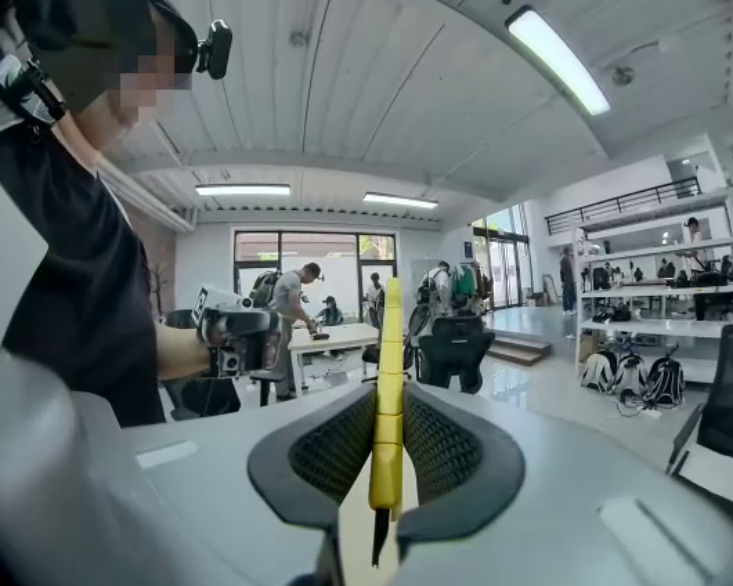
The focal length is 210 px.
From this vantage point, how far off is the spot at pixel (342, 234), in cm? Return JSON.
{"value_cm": 452.9}

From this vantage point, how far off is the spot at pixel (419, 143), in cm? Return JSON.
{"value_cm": 198.7}

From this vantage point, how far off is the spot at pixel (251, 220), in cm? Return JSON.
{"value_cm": 368.8}

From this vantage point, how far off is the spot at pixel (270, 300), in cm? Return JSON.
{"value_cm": 215.7}

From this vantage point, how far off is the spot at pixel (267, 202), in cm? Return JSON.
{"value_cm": 343.1}

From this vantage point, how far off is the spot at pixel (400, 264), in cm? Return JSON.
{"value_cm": 465.9}

